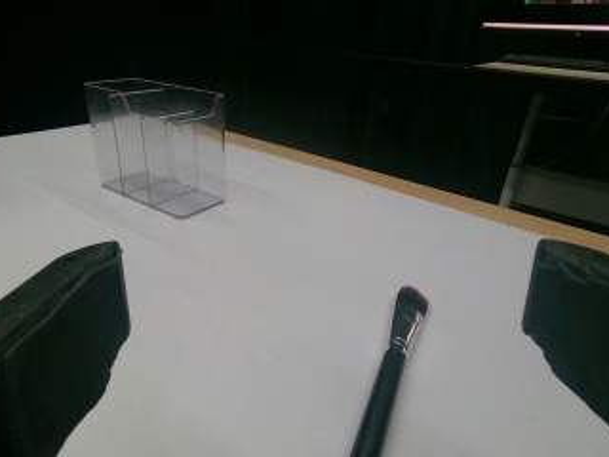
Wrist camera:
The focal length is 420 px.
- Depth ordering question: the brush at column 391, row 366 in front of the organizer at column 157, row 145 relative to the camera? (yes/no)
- yes
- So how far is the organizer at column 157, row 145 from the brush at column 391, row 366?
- 25.2 cm
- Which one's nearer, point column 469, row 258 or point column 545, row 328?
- point column 545, row 328
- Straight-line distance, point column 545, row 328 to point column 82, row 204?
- 39.1 cm
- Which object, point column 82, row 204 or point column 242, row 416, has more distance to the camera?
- point column 82, row 204
